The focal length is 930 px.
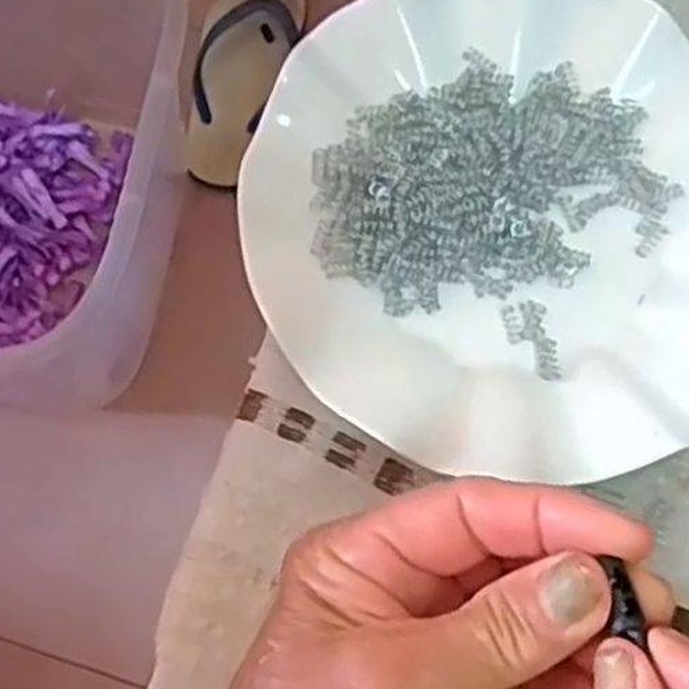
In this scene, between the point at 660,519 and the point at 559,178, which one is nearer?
the point at 660,519

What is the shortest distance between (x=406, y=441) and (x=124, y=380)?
553mm

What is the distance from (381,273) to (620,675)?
0.16 metres

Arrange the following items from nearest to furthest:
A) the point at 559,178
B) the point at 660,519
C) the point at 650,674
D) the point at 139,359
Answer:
the point at 650,674 < the point at 660,519 < the point at 559,178 < the point at 139,359

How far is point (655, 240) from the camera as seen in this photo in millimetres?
329

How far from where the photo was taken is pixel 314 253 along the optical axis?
0.32m

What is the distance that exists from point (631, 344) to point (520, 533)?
10.9cm

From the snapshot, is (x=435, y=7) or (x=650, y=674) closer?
(x=650, y=674)

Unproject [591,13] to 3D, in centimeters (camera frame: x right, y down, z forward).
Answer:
(9.1, -12.3, 34.3)

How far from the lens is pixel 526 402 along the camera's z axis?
0.31m

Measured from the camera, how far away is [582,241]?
1.083 ft

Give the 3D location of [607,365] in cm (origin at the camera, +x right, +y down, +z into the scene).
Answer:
(8.9, 0.7, 31.2)

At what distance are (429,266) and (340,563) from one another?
11.9 centimetres

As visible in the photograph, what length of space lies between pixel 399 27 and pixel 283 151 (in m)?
0.07

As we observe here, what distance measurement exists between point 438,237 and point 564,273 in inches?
1.82

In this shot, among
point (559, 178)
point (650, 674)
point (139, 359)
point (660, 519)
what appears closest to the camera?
point (650, 674)

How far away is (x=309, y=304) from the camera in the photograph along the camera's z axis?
0.31 meters

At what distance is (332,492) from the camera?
307 millimetres

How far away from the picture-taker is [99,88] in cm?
86.5

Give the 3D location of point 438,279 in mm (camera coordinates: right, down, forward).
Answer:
(33, -23, 321)

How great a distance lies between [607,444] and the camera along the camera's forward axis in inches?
11.61

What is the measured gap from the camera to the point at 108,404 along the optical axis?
0.80 meters
